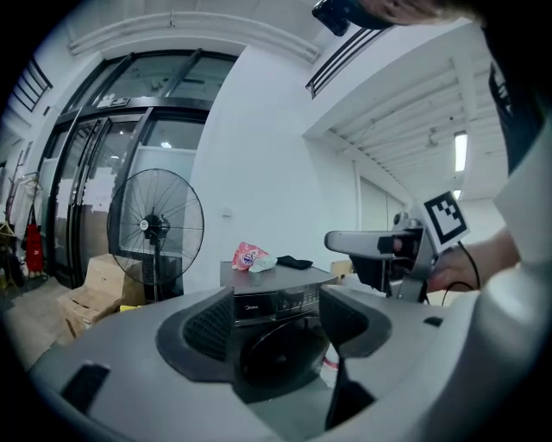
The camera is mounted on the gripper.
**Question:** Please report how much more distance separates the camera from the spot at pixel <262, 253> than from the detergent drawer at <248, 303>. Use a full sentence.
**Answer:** From the camera, the spot at pixel <262, 253> is more distant than the detergent drawer at <248, 303> by 36 cm.

